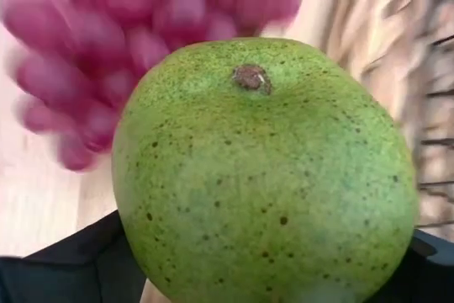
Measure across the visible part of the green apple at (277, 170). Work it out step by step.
Actual size ≈ 7.1 cm
Endpoints: (113, 170), (414, 170)
Size in pixels = 414 - 113 = 301 px
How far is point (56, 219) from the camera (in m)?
0.14
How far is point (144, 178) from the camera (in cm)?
6.0
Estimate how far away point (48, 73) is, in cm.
9.9
